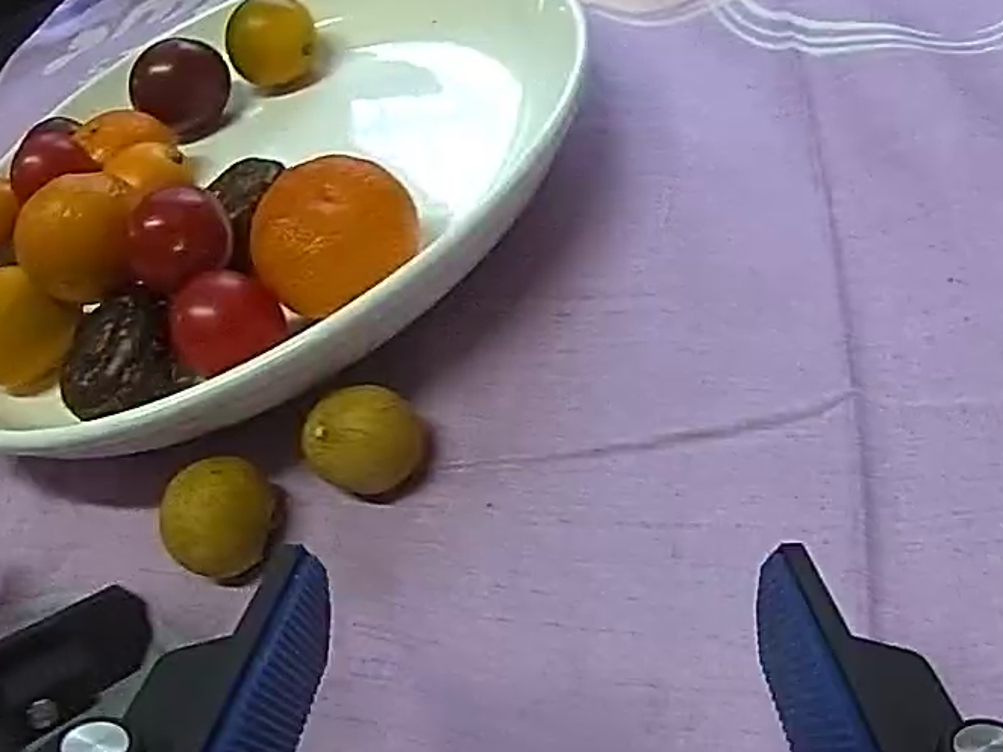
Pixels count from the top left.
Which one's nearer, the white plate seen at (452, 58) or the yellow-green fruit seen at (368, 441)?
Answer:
yellow-green fruit
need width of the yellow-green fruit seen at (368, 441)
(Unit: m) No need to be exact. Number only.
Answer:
0.03
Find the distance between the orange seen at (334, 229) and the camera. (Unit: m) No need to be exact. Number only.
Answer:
0.22
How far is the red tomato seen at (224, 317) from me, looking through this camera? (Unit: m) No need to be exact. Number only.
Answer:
0.22
